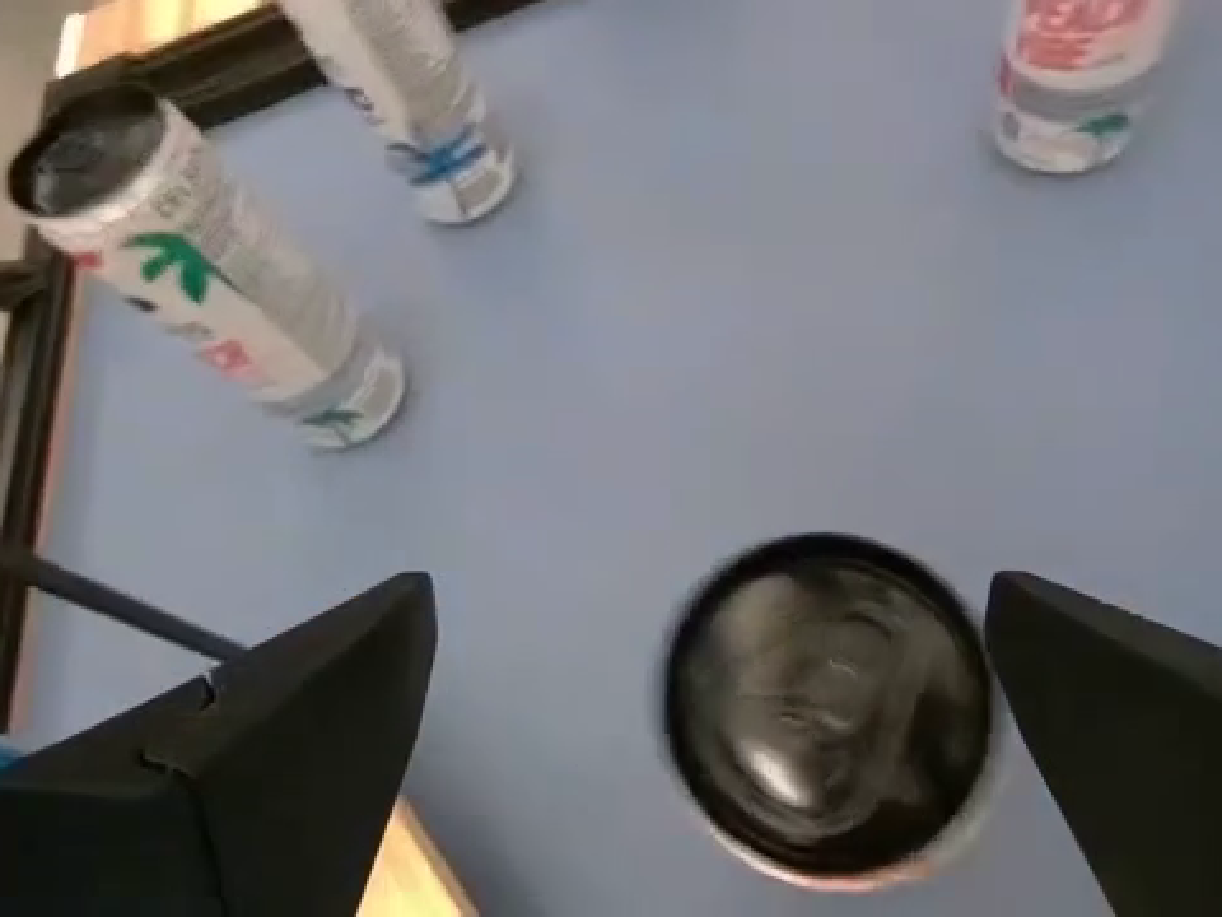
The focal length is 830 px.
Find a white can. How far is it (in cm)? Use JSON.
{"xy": [378, 39], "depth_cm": 32.6}
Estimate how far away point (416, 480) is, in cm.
36.9
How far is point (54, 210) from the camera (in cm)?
24.7
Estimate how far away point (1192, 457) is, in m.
0.29
